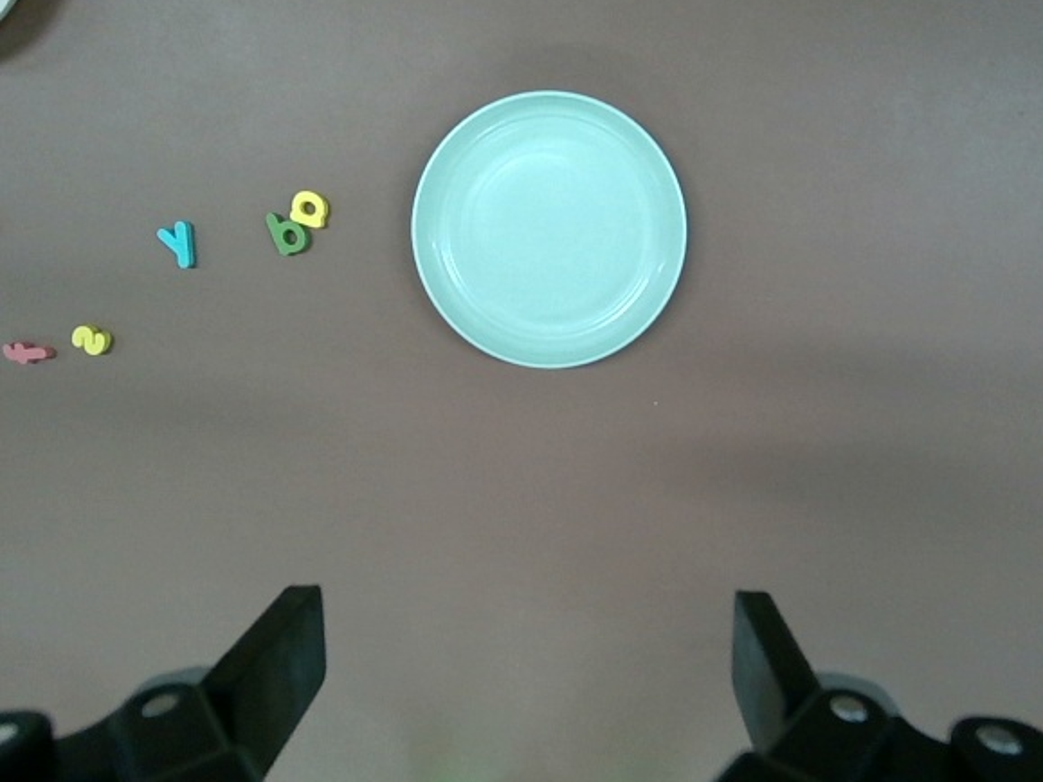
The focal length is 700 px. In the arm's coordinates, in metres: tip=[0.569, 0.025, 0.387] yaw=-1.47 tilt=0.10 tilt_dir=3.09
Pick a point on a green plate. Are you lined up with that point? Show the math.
Green plate: pixel (550, 231)
Spot straight below the gripper: (568, 324)
Offset right in the image ≈ -0.013 m
Offset up in the image ≈ 0.070 m
Image right, in the arm's axes = (cos(yaw), sin(yaw)) = (cos(-1.47), sin(-1.47)) = (0.101, -0.995)
Image up, in the arm's axes = (-sin(yaw), cos(yaw)) = (0.995, 0.101)
Move = offset right × image right + offset up × image up = -0.013 × (0.101, -0.995) + 0.070 × (0.995, 0.101) = (0.068, 0.020) m
Goal = tip + move = (0.569, 0.025) + (0.068, 0.020) = (0.637, 0.045) m
Length of the move = √(0.068² + 0.020²) = 0.071 m
Lined up (within 0.02 m)? 0.071 ≥ 0.02, so no
